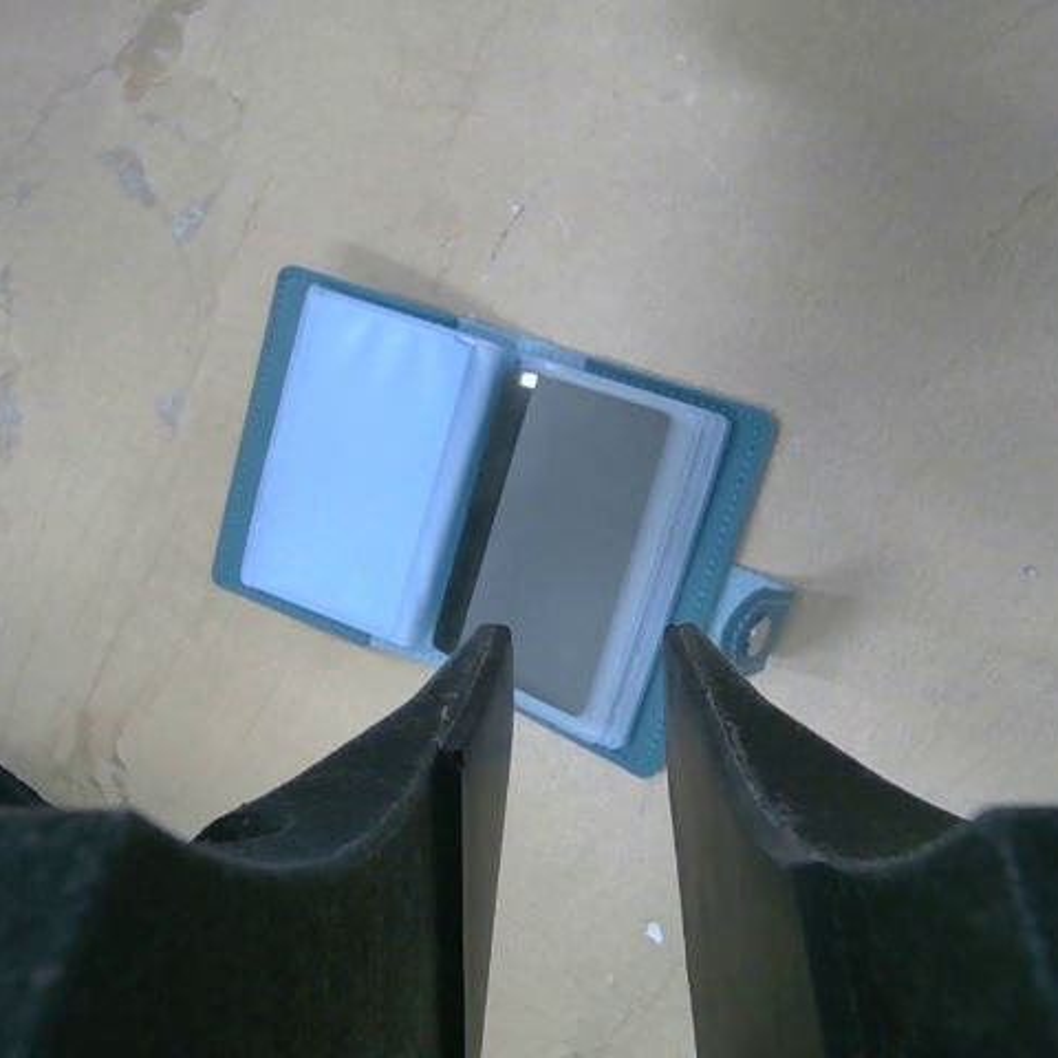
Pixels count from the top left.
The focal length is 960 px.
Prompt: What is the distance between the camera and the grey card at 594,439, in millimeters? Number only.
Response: 258

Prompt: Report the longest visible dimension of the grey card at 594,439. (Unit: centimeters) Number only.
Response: 8.5

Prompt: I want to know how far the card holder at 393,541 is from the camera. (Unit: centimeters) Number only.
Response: 28.1

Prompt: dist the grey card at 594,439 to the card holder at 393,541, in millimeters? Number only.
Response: 69

